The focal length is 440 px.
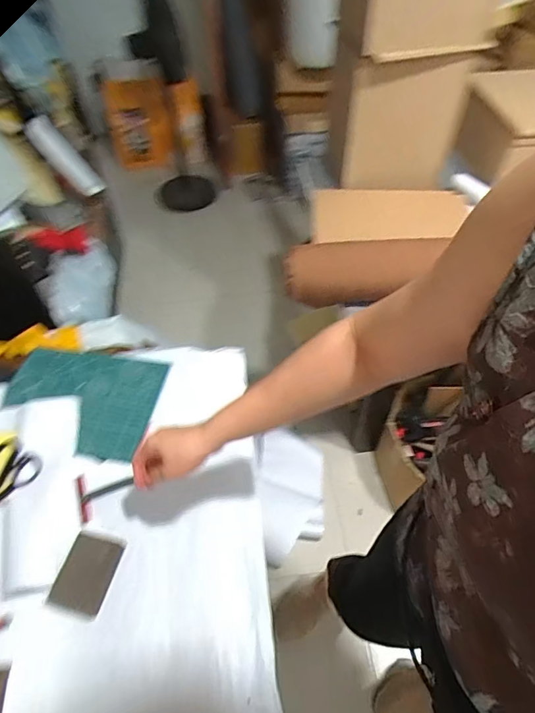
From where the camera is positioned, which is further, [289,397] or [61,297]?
[61,297]

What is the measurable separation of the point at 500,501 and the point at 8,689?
0.636 meters

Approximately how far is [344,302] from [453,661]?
670mm

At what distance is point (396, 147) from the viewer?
1121mm

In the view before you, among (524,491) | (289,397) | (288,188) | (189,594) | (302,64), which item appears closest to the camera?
(524,491)

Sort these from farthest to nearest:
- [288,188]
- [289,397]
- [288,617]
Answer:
[288,188]
[288,617]
[289,397]

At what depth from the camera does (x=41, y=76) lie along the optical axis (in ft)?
3.988

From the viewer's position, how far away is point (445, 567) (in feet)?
1.163

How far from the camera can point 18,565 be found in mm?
635

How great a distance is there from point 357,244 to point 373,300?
0.118m

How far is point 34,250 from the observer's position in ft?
4.136

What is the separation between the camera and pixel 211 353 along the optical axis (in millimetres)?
889

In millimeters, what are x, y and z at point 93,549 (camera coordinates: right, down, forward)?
(-252, 279, 639)

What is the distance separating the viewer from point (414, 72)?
95.5 cm

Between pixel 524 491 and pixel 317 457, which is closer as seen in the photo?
pixel 524 491

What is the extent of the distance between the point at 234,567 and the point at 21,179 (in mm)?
1171

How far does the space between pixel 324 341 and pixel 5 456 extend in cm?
58.1

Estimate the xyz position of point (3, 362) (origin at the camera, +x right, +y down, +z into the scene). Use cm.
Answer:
(-61.0, 1.3, 102.0)

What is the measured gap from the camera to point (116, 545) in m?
0.649

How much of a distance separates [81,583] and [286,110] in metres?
2.103

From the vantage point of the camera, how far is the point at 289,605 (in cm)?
116.5

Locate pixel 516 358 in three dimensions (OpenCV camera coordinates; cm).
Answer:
(13.2, 0.1, 23.4)

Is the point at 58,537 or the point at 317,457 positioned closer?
the point at 58,537
